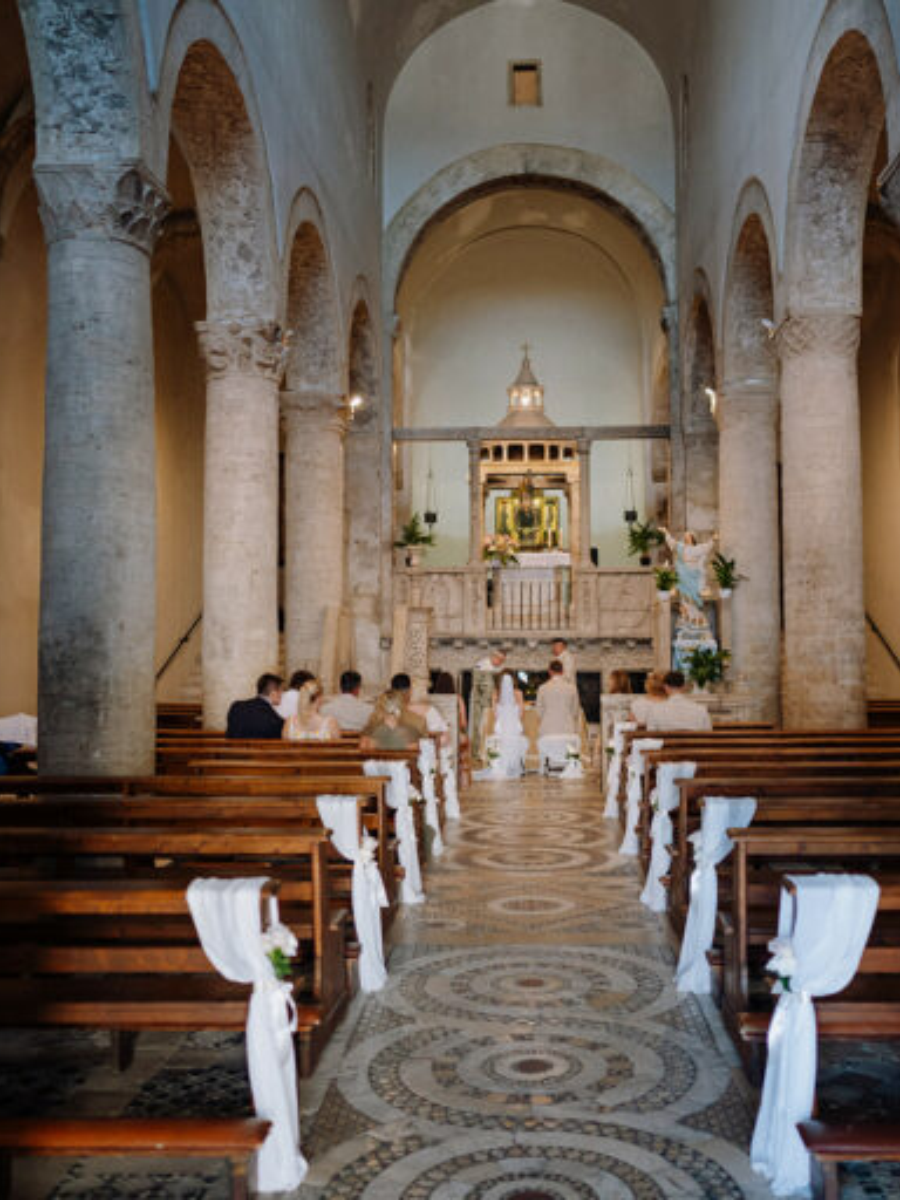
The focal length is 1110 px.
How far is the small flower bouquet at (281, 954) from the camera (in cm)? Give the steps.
Endpoints: (277, 919), (286, 982)
True size: about 18.1 cm
Apparent size = sqrt((286 - 277)^2 + (982 - 919)^2) = 64 px
Distance = focal length * true size / apparent size = 1110 * 18.1 / 64 = 313.9 cm
